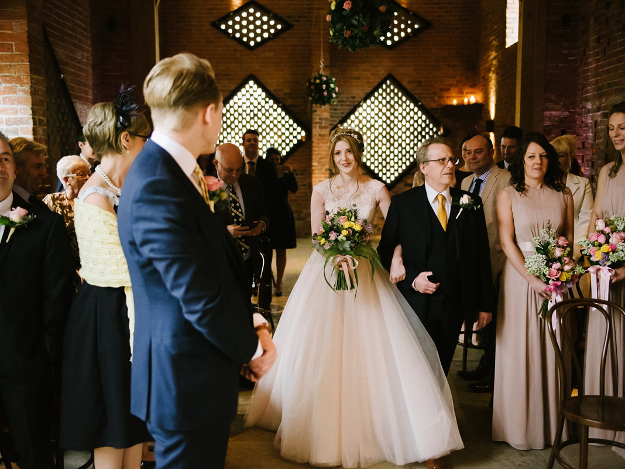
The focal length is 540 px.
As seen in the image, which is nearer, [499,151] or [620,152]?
[620,152]

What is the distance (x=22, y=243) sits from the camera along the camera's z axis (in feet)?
6.80

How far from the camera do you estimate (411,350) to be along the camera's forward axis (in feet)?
8.81

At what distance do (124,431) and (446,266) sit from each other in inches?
66.1

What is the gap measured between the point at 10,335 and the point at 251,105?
878cm

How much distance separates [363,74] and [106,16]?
18.1 ft

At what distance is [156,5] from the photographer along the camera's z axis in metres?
6.16

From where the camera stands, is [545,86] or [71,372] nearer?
[71,372]

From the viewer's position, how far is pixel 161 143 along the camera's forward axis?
1.48 m

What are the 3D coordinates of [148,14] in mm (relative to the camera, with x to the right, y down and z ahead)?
(-1854, -2486, 6087)

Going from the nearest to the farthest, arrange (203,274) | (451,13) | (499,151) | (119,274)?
(203,274) < (119,274) < (499,151) < (451,13)

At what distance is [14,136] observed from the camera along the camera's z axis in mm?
4029

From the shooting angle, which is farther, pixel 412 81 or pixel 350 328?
pixel 412 81

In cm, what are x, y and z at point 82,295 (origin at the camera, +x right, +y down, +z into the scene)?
(-89, 23, 208)

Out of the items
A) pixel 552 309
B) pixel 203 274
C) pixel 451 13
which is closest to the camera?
pixel 203 274

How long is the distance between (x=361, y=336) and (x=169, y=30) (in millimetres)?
9088

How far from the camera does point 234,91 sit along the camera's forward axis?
1031 centimetres

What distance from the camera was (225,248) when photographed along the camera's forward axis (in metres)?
1.52

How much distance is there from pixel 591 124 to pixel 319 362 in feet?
15.8

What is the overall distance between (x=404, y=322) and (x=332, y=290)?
16.1 inches

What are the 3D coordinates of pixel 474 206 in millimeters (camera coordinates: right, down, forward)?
(829, -144, 2741)

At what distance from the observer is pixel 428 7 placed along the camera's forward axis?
10.3 meters

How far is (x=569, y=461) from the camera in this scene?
2689mm
